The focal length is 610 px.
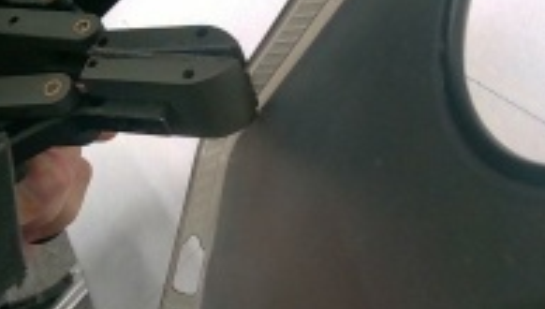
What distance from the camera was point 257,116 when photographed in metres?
0.16

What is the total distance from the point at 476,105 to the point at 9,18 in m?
0.17

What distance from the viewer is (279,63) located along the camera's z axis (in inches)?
6.04

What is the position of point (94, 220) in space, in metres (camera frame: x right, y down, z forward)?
(-0.102, 0.037, 0.348)

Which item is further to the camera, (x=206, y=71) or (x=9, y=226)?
(x=206, y=71)

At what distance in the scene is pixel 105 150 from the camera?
37.5cm

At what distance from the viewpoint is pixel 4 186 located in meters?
0.08

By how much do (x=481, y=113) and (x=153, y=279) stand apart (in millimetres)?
170

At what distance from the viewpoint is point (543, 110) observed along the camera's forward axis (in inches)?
8.80

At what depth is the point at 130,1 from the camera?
0.45 metres

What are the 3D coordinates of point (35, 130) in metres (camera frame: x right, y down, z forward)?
(-0.060, -0.006, 0.153)

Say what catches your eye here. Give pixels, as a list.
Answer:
- plate (341, 251)

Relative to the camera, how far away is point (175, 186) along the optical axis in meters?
0.32

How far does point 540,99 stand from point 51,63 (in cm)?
17.1

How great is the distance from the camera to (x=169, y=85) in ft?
0.46

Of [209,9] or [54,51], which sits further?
[209,9]

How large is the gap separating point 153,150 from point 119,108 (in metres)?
0.20
